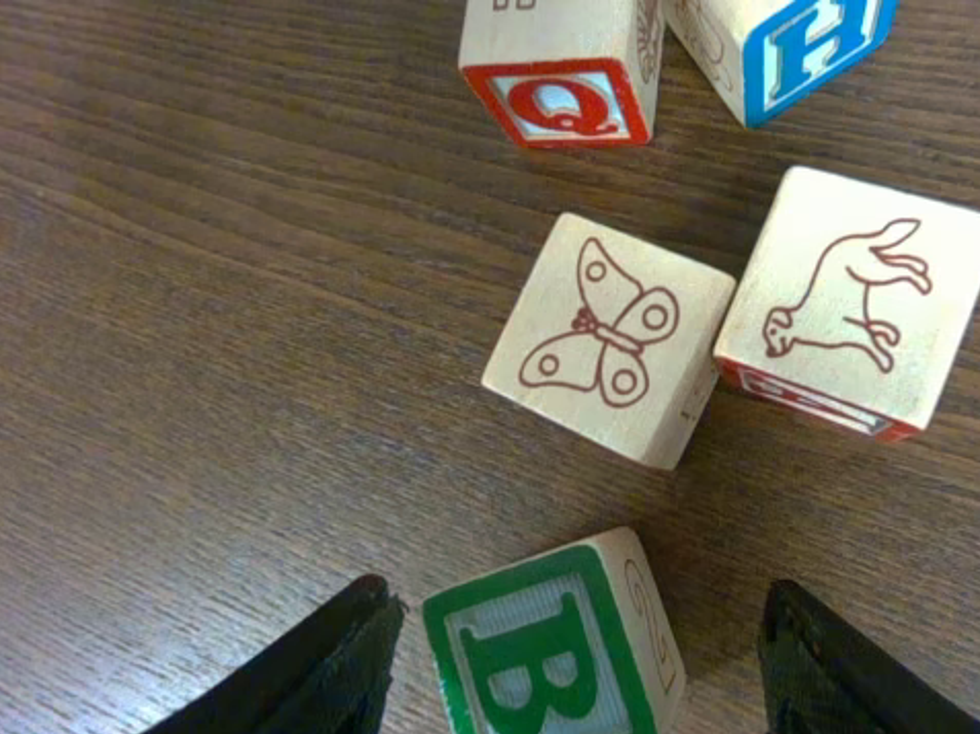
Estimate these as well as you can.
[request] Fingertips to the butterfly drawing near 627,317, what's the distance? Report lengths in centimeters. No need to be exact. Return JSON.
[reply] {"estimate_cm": 4}
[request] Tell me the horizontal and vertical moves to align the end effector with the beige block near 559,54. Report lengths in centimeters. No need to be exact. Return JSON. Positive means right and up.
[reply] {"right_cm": 0, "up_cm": 7}
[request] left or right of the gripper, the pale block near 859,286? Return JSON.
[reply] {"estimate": "right"}
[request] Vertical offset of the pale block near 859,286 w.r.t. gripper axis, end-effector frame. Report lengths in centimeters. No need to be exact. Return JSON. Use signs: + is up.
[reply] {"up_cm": 4}
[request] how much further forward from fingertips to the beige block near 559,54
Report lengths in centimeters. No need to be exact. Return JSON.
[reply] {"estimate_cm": 5}
